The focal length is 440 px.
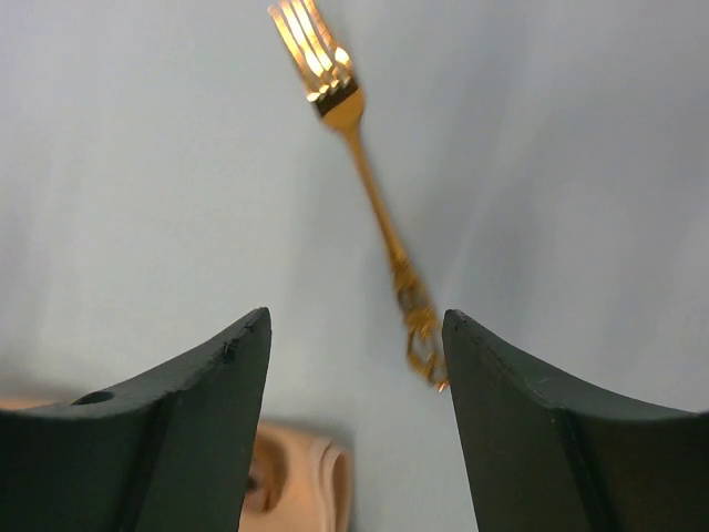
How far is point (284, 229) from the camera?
242mm

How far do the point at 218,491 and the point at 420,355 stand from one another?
0.439 ft

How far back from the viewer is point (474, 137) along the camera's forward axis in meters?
0.211

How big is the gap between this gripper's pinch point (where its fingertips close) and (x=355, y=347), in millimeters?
81

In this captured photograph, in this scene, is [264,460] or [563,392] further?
[264,460]

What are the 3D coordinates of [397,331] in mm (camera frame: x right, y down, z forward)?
(19, 32, 220)

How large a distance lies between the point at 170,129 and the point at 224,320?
4.91 inches

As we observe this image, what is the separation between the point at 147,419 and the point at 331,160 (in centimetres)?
18.8

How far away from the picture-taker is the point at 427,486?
8.39 inches

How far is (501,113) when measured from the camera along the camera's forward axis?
0.680 ft

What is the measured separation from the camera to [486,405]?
0.326ft

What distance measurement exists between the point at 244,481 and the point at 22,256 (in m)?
0.293

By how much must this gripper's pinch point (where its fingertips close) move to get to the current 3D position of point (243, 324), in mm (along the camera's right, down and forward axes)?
(-33, -1, -24)

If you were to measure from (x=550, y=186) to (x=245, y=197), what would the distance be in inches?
6.38

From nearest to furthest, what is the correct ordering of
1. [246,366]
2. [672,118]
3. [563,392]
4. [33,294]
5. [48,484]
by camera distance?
[48,484] → [563,392] → [246,366] → [672,118] → [33,294]

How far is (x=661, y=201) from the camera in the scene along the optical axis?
184mm

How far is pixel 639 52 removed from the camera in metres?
0.189

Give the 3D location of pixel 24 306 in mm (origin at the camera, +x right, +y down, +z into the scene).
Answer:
(-241, 27, 308)

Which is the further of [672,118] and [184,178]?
[184,178]

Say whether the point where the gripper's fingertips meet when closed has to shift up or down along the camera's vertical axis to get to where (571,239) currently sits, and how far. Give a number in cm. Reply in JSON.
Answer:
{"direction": "up", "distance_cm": 3.0}

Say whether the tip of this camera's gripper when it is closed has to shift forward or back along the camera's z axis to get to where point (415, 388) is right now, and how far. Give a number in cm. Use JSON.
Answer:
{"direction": "forward", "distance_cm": 6.6}

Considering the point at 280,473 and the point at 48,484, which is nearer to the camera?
the point at 48,484

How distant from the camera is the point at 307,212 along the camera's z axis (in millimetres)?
237

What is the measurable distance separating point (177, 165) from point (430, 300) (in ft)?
0.573

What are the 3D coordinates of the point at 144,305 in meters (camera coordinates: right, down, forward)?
(-0.136, 0.023, 0.272)

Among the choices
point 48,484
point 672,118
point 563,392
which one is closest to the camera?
point 48,484

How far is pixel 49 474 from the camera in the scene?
50mm
